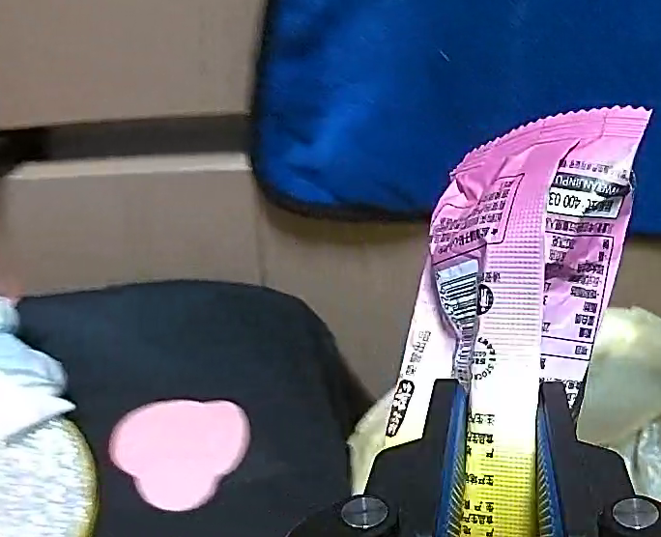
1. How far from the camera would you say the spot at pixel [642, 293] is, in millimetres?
Around 387 mm.
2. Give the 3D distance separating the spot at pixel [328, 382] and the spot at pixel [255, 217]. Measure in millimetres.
About 101 mm, straight-line.
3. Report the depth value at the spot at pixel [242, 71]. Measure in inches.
About 11.1 in from the camera.
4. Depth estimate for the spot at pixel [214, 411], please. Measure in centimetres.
The camera is 29.5 cm from the spot at pixel [214, 411].
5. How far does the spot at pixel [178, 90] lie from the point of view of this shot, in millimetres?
It's about 286 mm away.
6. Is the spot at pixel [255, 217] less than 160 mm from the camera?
nope
